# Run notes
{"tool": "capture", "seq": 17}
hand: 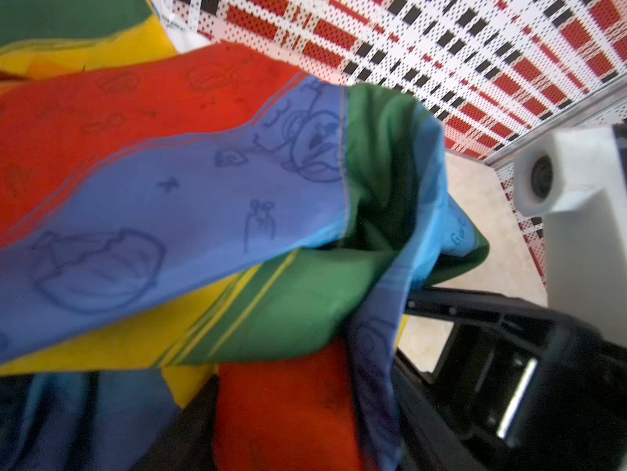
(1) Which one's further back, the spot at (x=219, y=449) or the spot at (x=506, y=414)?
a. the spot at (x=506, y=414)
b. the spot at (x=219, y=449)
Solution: a.
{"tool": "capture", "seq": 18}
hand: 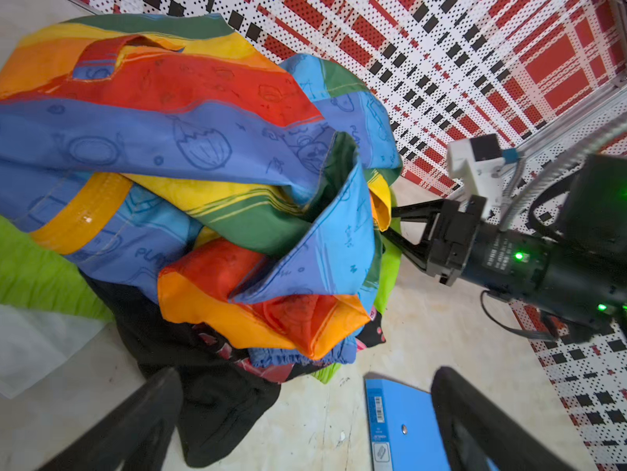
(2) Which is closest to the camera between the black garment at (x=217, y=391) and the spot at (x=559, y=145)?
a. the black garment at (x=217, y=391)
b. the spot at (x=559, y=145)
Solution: a.
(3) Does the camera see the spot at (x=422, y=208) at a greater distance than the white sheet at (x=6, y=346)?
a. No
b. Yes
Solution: b.
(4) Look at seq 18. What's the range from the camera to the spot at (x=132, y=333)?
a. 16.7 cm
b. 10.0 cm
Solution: a.
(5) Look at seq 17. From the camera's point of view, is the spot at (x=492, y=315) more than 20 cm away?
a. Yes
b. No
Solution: b.
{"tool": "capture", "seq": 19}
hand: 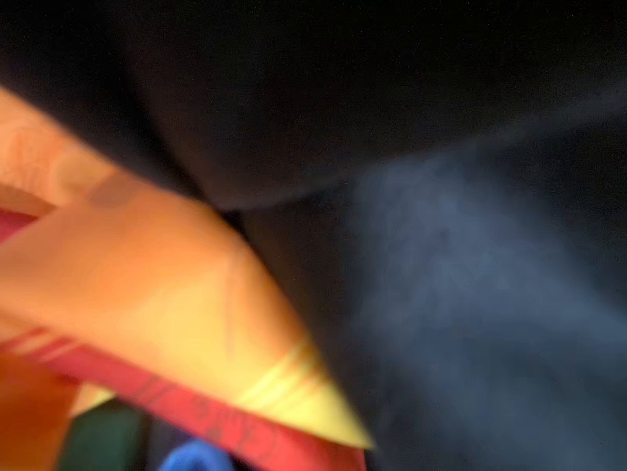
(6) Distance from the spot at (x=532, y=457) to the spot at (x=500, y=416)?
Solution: 1.2 cm
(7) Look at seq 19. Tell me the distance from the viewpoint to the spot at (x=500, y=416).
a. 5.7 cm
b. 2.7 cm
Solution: a.
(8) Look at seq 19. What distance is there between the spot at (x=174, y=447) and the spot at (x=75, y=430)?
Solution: 2.3 cm
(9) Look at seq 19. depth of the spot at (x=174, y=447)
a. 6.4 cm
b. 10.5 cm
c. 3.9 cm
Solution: a.
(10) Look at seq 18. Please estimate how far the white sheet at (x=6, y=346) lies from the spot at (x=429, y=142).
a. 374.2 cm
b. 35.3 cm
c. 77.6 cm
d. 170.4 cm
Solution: c.
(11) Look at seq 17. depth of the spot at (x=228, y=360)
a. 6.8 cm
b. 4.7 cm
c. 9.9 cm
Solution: a.
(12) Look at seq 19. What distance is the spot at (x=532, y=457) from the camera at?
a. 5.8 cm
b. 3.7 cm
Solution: a.
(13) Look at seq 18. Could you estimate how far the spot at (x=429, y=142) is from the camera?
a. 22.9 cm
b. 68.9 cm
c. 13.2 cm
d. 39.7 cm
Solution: b.
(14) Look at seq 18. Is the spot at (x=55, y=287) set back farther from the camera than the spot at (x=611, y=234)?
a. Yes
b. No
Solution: b.
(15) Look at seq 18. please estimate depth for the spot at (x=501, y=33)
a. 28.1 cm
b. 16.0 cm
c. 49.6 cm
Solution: c.
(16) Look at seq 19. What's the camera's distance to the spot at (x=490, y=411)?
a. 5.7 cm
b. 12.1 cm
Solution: a.
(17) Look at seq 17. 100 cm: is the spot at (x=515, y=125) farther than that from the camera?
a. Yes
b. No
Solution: b.
